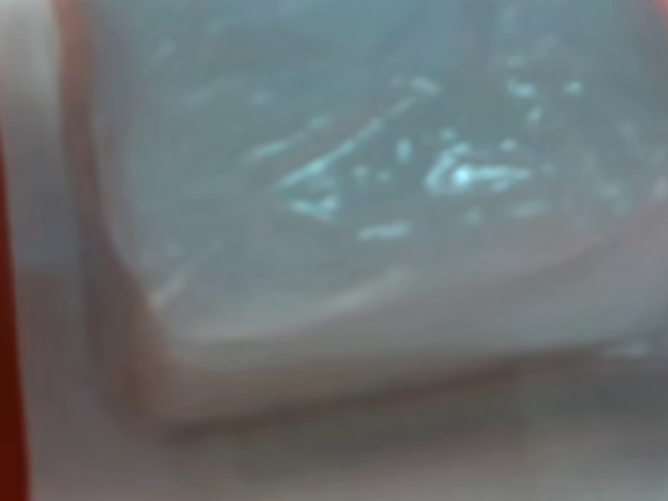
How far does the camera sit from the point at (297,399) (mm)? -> 97
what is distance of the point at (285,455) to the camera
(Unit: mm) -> 98
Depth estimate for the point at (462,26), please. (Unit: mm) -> 91
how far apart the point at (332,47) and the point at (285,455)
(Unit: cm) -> 3.4
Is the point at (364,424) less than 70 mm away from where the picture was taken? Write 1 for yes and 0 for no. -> 0
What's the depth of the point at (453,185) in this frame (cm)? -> 8.7
